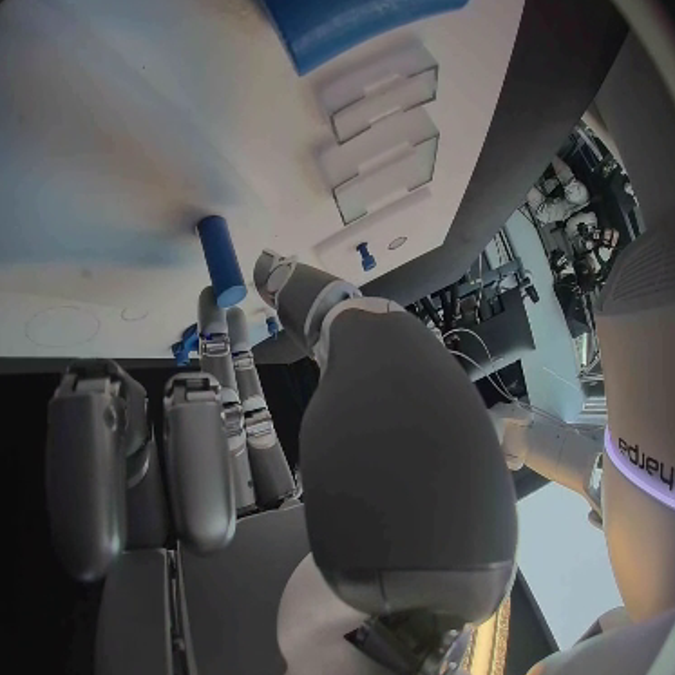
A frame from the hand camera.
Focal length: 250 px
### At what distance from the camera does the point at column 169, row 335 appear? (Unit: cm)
21.6cm

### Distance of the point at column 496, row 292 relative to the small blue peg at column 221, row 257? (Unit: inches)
67.3in

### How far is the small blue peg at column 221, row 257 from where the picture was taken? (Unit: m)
0.113m

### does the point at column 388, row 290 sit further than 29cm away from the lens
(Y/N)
Y

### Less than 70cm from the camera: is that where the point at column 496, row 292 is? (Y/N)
N

